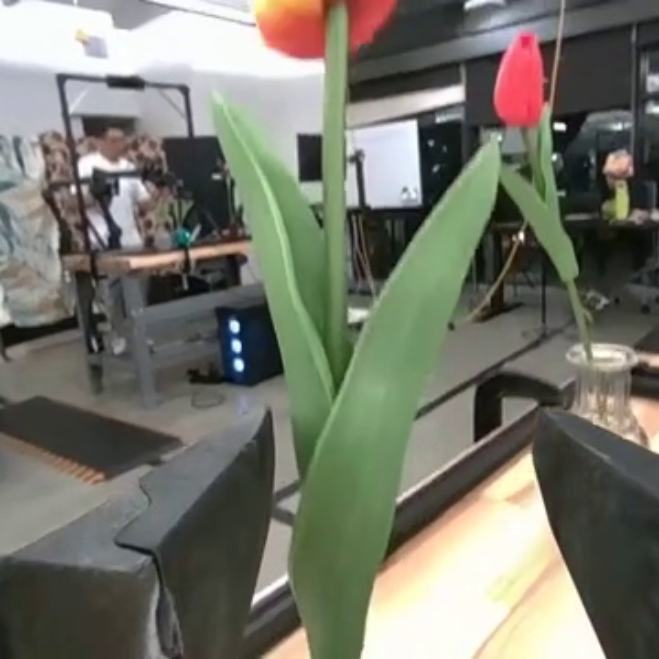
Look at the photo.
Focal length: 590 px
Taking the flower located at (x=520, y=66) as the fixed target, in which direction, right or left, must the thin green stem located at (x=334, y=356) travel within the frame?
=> right
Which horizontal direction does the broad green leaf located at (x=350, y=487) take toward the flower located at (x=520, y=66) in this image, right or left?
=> right
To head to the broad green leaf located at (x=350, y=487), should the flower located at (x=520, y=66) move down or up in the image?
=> down
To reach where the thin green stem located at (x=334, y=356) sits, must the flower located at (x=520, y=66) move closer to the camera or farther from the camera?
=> closer
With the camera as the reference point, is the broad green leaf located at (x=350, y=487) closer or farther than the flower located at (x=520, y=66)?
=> closer
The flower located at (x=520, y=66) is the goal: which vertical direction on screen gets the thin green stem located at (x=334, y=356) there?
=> up
